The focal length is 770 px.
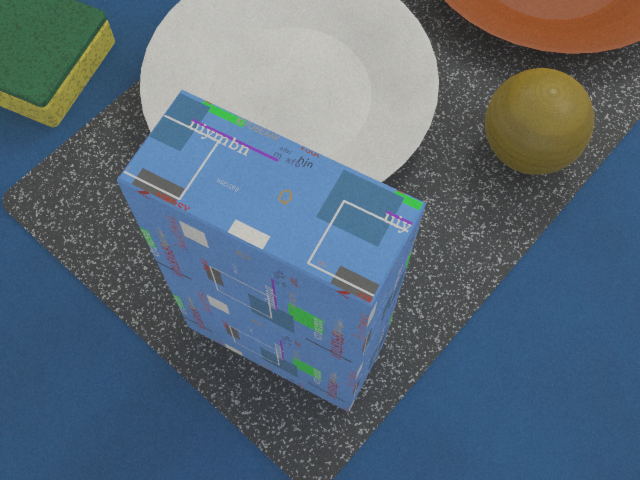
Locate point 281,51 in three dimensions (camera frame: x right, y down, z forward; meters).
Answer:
(-0.023, -0.113, 0.465)

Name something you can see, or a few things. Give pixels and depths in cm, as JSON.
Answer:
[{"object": "ball", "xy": [539, 121], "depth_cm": 39.1}, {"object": "box", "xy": [272, 244], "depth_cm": 24.2}]

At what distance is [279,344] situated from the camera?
0.333m

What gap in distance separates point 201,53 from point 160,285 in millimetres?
144

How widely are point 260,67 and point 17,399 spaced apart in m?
0.228

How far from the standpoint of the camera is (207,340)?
397mm

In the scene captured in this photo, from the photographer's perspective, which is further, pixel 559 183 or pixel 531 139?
pixel 559 183

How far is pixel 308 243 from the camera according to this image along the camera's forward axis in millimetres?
242

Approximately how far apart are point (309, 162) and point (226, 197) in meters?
0.030

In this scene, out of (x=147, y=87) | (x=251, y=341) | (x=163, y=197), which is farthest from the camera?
(x=147, y=87)

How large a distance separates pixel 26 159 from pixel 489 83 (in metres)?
0.273

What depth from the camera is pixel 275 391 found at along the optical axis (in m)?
0.387

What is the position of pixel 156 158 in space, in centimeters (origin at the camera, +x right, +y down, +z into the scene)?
(-5.4, -2.7, 25.4)

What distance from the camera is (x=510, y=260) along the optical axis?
0.416 metres

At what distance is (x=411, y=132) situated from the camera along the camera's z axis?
42.6cm

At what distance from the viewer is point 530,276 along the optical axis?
16.32 inches

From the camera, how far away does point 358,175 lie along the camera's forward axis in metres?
0.252

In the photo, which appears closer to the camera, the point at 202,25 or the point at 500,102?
the point at 500,102
